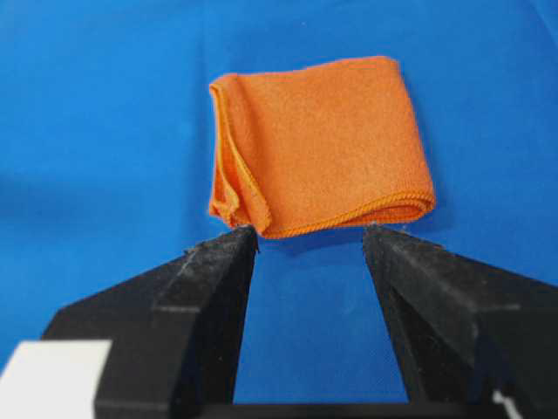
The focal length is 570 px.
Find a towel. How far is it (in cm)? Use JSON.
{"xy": [318, 147], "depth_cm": 38.5}
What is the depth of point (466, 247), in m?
0.34
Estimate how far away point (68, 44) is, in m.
0.52
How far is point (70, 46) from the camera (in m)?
0.52
